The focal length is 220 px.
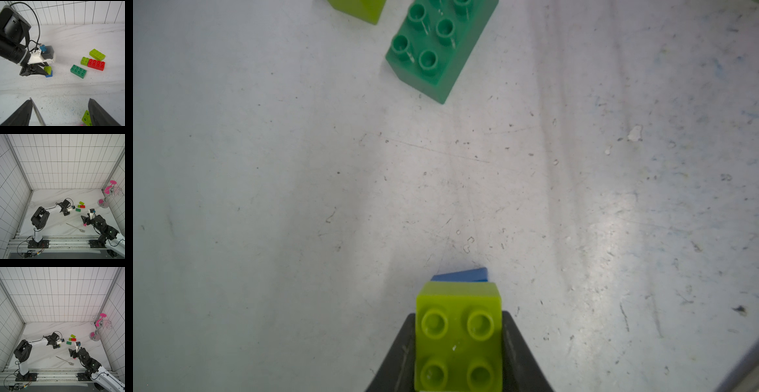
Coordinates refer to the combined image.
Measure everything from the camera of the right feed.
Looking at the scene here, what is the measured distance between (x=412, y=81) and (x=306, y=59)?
6.6 centimetres

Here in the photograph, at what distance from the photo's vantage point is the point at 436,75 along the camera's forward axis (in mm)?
103

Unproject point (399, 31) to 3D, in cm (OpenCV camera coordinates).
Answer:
(-2.7, -7.2, 10.2)

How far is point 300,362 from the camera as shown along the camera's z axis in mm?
122

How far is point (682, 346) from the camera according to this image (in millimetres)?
107

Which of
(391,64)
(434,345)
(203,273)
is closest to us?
(434,345)

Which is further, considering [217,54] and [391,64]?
[217,54]

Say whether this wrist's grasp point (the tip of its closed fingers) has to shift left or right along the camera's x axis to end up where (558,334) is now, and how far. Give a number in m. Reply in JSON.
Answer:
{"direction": "right", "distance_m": 0.051}

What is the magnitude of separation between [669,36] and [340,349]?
0.751ft

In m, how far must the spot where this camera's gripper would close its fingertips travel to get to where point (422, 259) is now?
0.034

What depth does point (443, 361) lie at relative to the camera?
0.238 feet

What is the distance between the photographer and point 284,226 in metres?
0.124

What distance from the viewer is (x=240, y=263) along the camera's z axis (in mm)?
125

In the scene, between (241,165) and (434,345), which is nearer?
(434,345)

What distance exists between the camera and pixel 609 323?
110 millimetres

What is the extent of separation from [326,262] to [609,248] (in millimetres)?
149

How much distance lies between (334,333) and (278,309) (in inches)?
1.38

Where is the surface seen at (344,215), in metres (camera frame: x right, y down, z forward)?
(-0.062, 0.010, 0.121)

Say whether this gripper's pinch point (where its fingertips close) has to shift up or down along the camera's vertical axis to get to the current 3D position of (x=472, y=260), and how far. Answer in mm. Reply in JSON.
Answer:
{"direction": "up", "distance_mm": 19}

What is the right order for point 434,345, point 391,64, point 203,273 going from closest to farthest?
point 434,345 → point 391,64 → point 203,273

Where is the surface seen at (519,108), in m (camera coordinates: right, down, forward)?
(0.032, -0.043, 0.115)

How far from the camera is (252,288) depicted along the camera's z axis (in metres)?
0.125

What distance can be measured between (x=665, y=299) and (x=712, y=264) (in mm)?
27

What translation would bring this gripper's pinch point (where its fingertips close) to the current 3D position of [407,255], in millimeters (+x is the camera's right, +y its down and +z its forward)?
(-27, -21, 23)

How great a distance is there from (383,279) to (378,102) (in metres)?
0.090

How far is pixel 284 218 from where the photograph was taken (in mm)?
124

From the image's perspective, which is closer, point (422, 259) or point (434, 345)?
point (434, 345)
